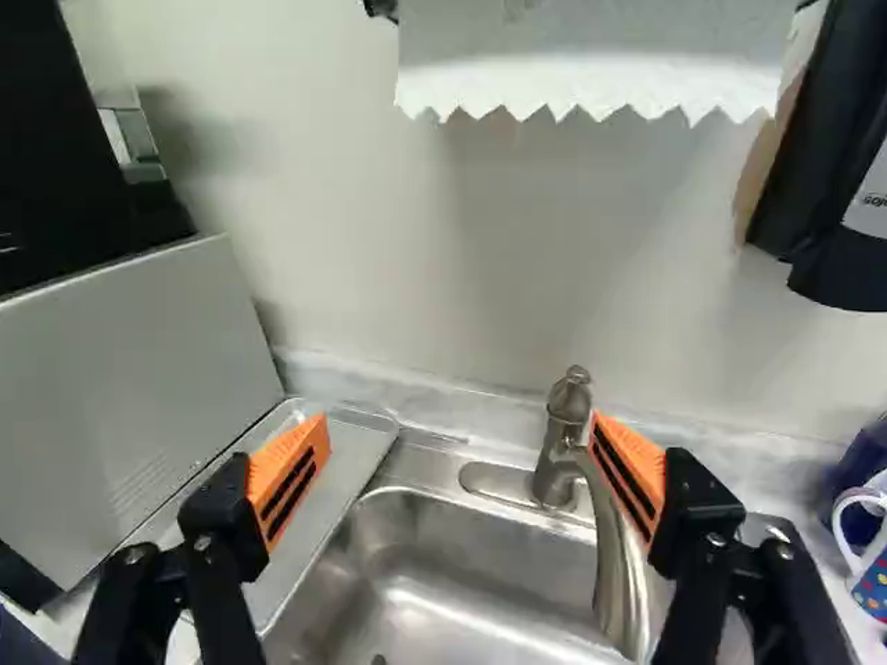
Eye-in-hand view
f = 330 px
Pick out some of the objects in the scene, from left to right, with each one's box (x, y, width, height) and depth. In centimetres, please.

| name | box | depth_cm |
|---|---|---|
| stainless steel sink | [263, 434, 362, 231] | 53.4 |
| white paper towel | [395, 0, 402, 125] | 18.3 |
| metal faucet | [531, 364, 120, 298] | 20.4 |

